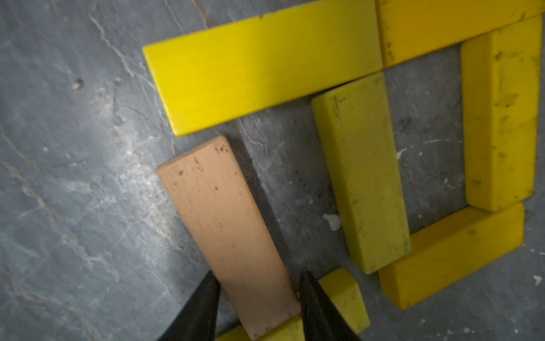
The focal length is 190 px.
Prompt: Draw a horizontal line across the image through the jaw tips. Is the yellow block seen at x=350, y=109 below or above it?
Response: above

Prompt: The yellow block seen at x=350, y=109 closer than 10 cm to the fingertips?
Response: yes

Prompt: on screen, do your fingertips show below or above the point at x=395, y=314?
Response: above

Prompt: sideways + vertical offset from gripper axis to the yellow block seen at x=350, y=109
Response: right by 3.5 cm; up by 7.4 cm

